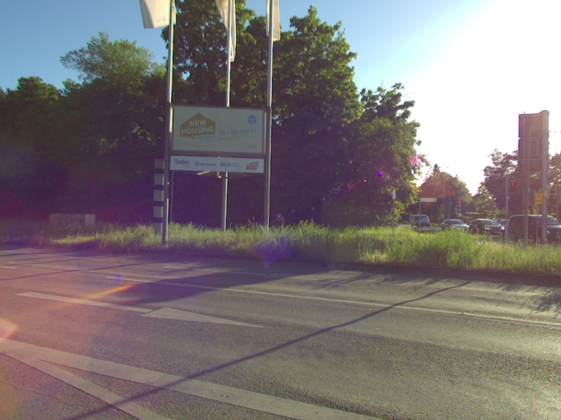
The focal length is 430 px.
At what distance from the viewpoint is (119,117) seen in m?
38.2

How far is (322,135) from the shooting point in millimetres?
33911

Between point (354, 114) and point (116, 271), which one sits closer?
point (116, 271)

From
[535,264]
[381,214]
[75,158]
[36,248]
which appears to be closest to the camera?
[535,264]

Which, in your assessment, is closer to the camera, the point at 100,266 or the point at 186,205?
the point at 100,266

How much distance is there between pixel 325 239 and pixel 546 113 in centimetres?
1961

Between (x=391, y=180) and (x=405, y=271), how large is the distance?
2259 cm

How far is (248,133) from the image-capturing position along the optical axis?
14117 mm

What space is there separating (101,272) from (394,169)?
1107 inches

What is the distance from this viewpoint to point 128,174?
37.4m

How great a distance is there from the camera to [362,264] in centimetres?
1013

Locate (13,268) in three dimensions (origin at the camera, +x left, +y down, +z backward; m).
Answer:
(6.29, 1.34, -10.61)

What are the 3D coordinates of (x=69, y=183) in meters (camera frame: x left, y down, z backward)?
(19.90, -2.49, -42.02)

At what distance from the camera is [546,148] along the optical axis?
2332 cm

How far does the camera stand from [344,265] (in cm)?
1026

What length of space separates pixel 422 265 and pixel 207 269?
491cm

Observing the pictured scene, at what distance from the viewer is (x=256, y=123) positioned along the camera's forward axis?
14127 millimetres

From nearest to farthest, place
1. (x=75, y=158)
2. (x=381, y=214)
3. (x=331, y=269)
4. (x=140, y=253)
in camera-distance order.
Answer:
(x=331, y=269), (x=140, y=253), (x=381, y=214), (x=75, y=158)

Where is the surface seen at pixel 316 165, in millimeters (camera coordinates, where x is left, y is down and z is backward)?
(-2847, -3320, -33161)

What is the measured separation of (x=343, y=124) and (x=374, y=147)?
3.09 metres

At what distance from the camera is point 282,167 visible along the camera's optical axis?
109 ft

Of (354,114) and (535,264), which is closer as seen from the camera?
(535,264)

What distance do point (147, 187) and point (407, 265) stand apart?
30.7 meters
